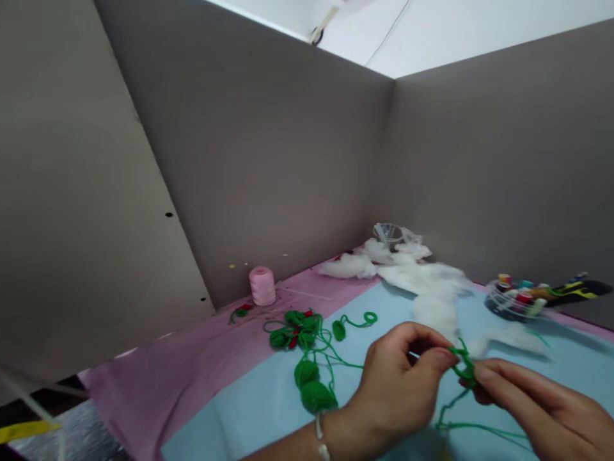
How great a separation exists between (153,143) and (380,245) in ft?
1.732

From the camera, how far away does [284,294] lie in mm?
474

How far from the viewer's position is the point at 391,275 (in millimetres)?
492

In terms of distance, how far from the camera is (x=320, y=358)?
1.025ft

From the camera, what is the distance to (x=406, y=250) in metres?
0.544

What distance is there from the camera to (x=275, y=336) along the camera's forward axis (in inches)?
13.40

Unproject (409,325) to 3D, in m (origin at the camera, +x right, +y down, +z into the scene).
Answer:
(0.105, 0.130, 0.210)

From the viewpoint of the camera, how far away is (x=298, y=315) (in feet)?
1.244

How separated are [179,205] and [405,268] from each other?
0.504m

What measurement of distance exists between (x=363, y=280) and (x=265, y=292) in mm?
257

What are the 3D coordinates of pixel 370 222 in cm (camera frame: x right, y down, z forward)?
(20.8, -3.6, 66.4)

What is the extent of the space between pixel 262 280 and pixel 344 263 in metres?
0.212

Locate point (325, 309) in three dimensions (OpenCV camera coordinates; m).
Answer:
(0.038, 0.223, 0.429)

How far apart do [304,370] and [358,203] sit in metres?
0.537

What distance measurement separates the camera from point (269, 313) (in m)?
0.413

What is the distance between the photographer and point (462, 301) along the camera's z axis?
46.5 centimetres

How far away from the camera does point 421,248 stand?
54.3 cm

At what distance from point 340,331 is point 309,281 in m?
0.174

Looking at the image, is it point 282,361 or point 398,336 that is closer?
point 398,336
